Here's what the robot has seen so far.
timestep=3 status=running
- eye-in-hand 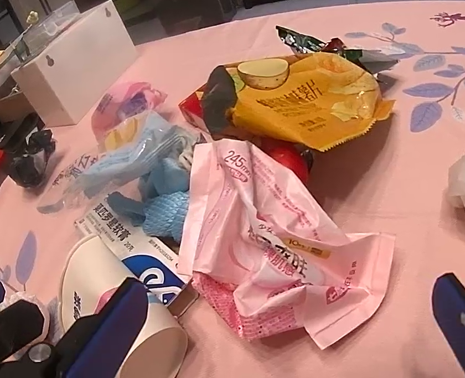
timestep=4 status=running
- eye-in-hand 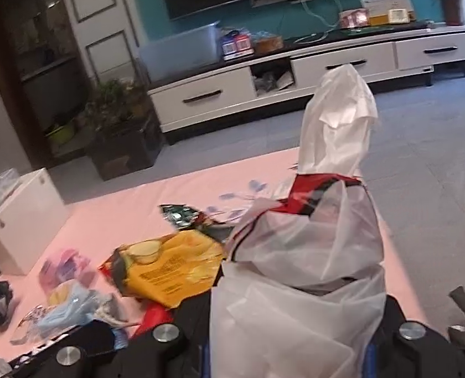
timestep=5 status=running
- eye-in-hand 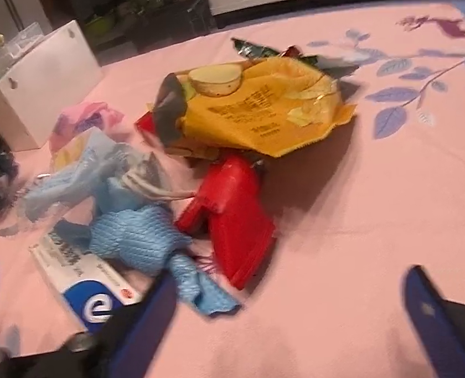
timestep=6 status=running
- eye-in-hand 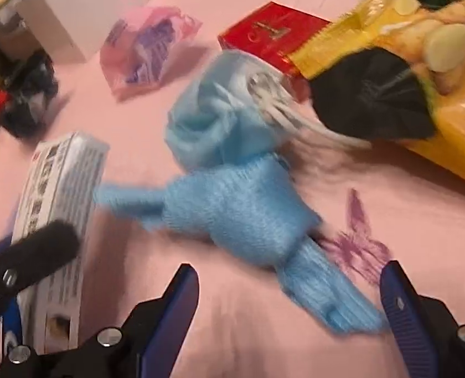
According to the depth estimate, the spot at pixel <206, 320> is 0.152 m from the camera.
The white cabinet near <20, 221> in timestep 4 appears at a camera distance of 0.549 m.
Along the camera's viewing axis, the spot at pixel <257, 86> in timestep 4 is 1.931 m out.
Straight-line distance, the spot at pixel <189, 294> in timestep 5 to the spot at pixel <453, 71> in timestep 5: 0.303 m.
